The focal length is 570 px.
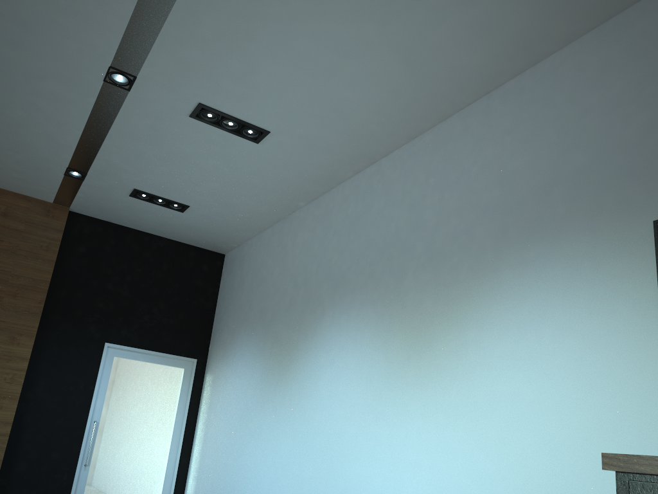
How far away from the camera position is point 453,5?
132 inches

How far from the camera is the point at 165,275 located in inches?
303

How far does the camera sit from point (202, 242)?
7843 millimetres

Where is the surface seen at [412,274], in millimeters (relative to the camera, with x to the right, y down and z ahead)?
(638, 12, 4328)

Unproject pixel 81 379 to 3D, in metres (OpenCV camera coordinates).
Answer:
(-2.99, 1.28, 6.88)

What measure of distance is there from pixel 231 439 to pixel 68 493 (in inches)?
79.2

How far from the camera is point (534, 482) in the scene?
2.99m

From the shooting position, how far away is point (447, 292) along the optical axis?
3940mm

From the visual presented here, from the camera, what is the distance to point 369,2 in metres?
3.40

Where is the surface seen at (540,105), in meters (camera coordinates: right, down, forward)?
(1.35, -1.07, 3.63)

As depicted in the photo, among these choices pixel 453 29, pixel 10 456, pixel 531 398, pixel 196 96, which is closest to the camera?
pixel 531 398

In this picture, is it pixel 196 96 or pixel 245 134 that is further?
pixel 245 134

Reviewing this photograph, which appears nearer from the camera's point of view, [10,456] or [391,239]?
[391,239]

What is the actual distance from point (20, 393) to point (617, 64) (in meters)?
6.55

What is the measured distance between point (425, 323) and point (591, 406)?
1.41 metres

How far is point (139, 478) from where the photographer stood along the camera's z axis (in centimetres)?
702

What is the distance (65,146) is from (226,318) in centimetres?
294

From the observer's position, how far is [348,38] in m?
3.72

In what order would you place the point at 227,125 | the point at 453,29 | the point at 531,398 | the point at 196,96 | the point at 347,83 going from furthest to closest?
1. the point at 227,125
2. the point at 196,96
3. the point at 347,83
4. the point at 453,29
5. the point at 531,398

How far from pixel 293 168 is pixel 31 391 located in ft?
13.3

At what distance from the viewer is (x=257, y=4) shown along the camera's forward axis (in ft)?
11.5

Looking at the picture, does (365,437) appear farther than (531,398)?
Yes

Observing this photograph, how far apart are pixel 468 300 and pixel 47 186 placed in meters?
5.17
